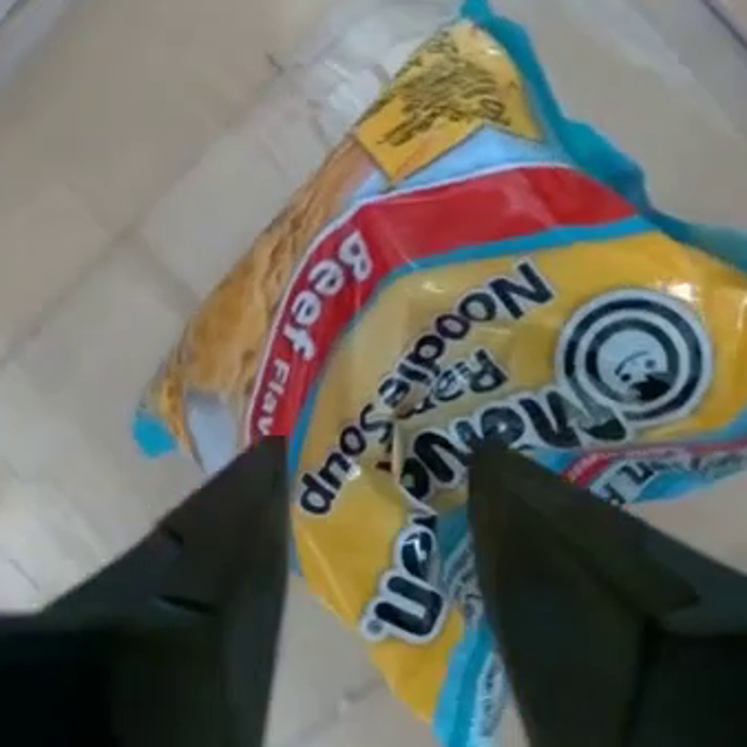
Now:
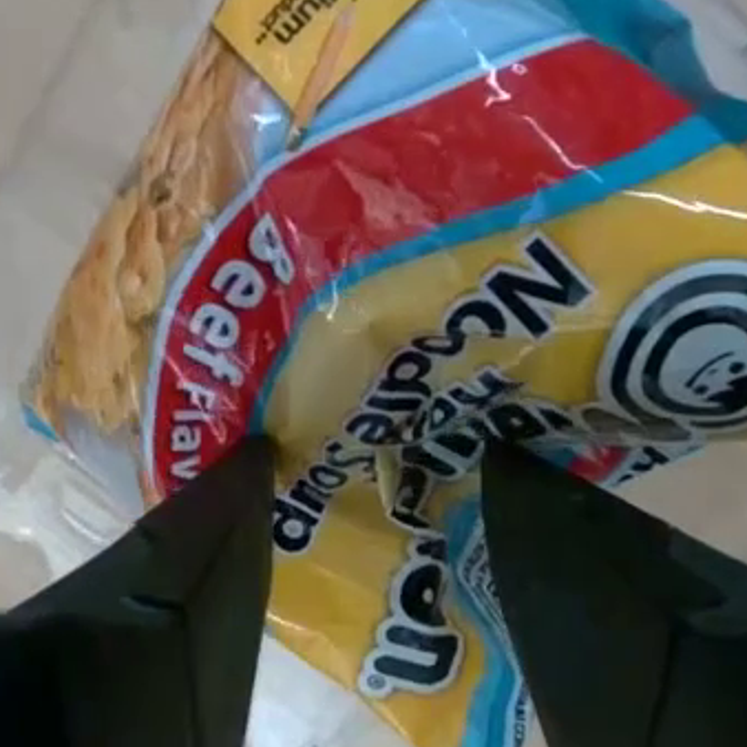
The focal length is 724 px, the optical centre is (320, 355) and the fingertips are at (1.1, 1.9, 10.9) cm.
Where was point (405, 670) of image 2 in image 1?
[400, 618]
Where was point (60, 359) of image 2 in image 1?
[194, 354]
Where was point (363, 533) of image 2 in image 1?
[375, 496]
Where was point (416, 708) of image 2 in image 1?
[405, 655]
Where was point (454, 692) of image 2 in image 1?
[437, 646]
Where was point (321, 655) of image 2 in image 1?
[333, 590]
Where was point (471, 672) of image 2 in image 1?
[453, 630]
